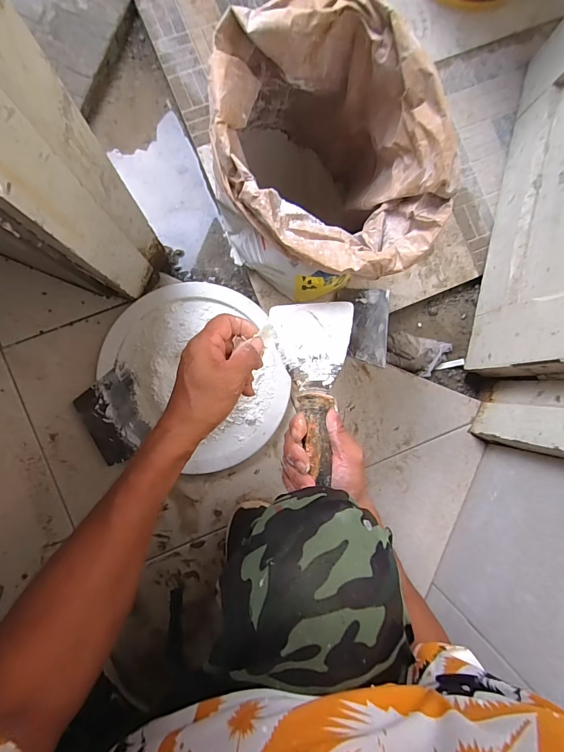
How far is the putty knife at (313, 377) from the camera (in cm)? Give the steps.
Opposite edges: (342, 301), (318, 486)
True size across the line of sight ~ 19.7 cm
Size in pixels = sqrt((342 - 318)**2 + (486 - 301)**2) = 187 px
Focal length ~ 370 px
Depth = focal length * true size / size in pixels = 370 * 19.7 / 187 = 39.0 cm
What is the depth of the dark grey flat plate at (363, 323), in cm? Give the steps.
Opposite edges: (368, 289), (368, 364)
True size across the line of sight ~ 12.9 cm
Size in pixels = 364 - 289 = 75 px
Depth = focal length * true size / size in pixels = 370 * 12.9 / 75 = 63.6 cm
